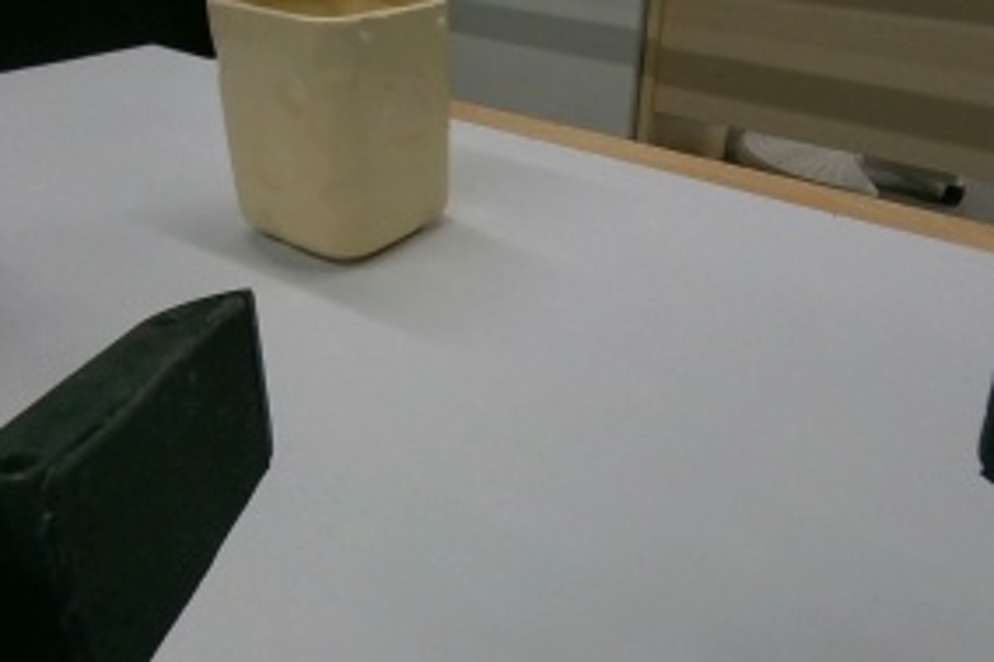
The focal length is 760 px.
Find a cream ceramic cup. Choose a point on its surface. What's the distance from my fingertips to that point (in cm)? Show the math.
Where the fingertips would meet: pixel (615, 313), depth ≈ 11.2 cm
Cream ceramic cup: pixel (330, 47), depth ≈ 29.2 cm
Forward = object depth - fingertip depth = 29.2 - 11.2 = 18.0 cm
Right of the fingertips ≈ -9.5 cm
Down from the fingertips ≈ -9.2 cm
Total distance = √(forward² + right² + down²) = √(18.0² + (-9.5)² + (-9.2)²) = 22.3 cm
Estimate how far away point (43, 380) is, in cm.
26.2
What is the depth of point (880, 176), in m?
2.023
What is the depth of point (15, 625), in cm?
5.8
